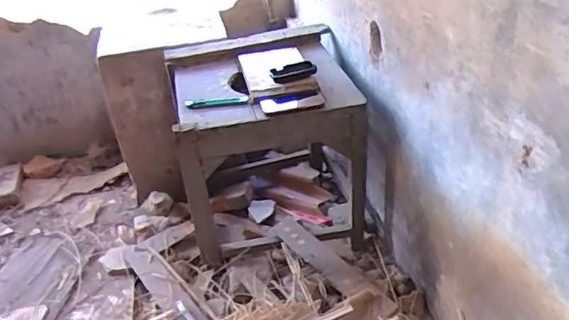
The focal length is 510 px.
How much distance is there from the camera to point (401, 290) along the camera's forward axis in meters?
1.181

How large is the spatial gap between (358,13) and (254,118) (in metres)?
0.336

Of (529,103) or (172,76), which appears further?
(172,76)

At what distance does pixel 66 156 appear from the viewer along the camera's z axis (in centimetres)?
203.0

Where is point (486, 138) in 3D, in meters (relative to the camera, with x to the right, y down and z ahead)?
(0.308, -0.033, 0.773)

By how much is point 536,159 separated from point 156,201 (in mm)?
1189

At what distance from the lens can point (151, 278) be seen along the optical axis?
1274 millimetres

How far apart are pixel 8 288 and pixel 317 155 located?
0.933 meters

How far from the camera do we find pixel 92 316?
120.3 centimetres

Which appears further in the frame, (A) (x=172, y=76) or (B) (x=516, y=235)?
(A) (x=172, y=76)

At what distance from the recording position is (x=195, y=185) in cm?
127.9

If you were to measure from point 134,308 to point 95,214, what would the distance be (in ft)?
1.608

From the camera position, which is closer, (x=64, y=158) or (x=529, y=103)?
(x=529, y=103)

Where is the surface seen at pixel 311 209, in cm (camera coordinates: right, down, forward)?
(7.8, 14.6, 149.0)

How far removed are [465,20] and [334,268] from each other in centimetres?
69.2

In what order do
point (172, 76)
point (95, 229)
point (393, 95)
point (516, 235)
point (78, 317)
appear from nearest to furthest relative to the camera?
point (516, 235) → point (393, 95) → point (78, 317) → point (172, 76) → point (95, 229)

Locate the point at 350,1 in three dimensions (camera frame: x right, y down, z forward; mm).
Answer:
(154, -367, 1179)

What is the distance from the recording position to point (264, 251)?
4.318ft

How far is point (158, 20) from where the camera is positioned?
1746 mm

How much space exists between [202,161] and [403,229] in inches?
19.87

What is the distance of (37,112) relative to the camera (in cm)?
202.8

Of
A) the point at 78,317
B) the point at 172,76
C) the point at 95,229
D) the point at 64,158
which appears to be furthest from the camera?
the point at 64,158

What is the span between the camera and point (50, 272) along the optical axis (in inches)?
54.22
